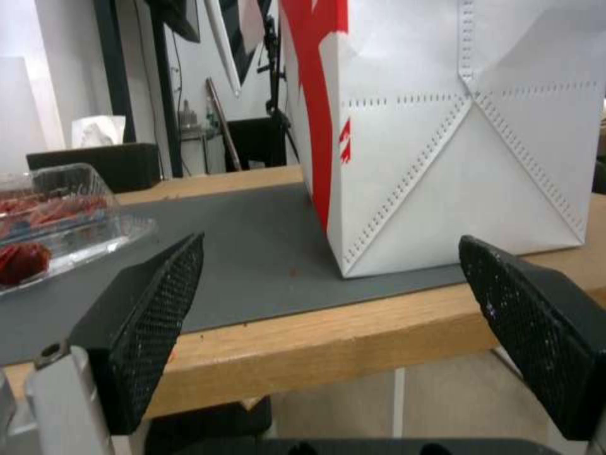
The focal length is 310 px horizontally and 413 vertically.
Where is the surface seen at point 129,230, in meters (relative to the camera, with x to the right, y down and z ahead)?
(-0.233, 0.001, 0.406)

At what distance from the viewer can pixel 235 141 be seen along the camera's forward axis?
2807 millimetres

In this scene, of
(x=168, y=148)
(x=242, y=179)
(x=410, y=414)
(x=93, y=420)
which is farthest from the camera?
(x=168, y=148)

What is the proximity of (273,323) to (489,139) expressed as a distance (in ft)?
0.60

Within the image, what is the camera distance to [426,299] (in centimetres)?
20.3

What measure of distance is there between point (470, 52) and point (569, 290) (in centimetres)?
16.9

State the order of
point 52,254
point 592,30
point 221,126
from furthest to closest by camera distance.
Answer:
point 221,126
point 52,254
point 592,30

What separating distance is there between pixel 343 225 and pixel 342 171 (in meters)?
0.03

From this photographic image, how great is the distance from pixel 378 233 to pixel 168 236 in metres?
0.27

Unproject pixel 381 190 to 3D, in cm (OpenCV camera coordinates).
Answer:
(5.5, -2.1, 22.1)

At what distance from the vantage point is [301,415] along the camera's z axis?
1196 mm

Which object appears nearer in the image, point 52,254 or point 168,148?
point 52,254

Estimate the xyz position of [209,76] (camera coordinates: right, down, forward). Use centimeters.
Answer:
(-82.8, -99.9, 265.2)

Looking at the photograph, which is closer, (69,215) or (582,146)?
(582,146)

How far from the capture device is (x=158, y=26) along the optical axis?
120.6 centimetres

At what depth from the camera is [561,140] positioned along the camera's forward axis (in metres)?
0.22

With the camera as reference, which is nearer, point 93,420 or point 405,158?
point 93,420

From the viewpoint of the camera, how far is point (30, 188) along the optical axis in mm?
421

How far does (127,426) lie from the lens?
0.237 feet

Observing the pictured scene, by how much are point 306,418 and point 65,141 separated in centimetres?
102.4

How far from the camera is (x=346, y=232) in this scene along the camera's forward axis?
0.739 ft

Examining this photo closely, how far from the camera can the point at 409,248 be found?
231 millimetres

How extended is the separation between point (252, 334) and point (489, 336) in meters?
0.15
